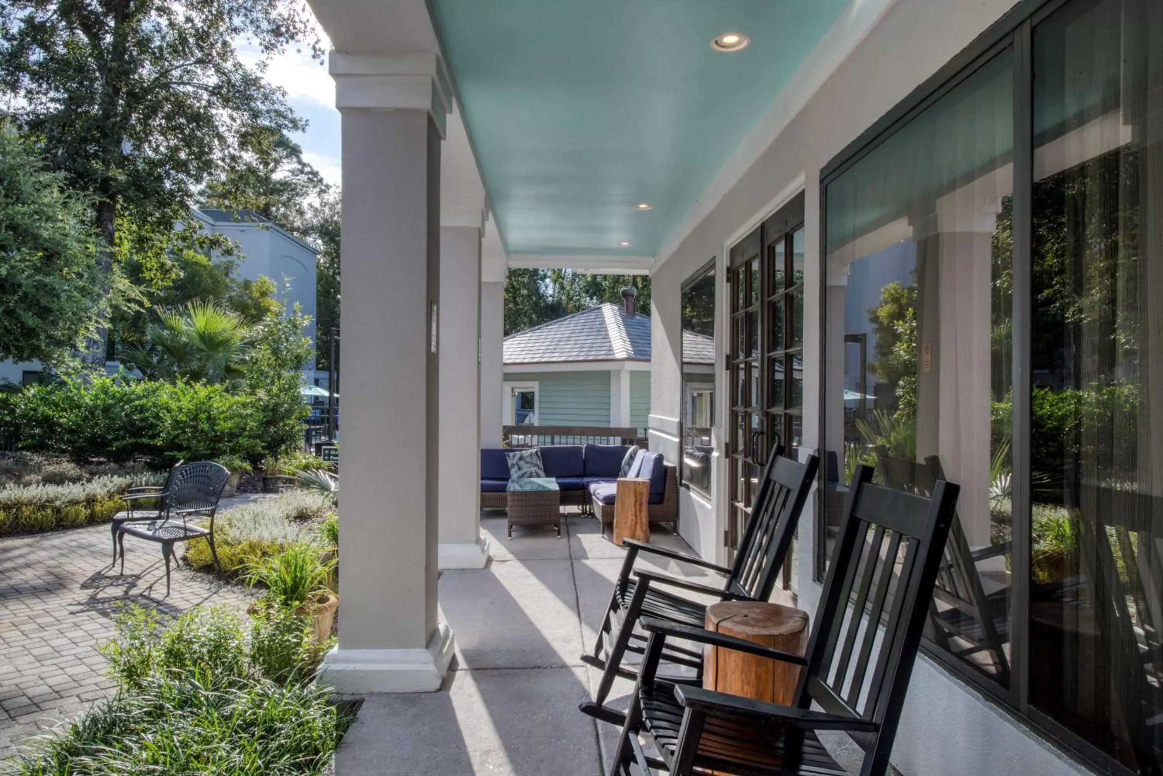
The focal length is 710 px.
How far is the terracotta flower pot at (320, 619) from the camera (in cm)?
362.1
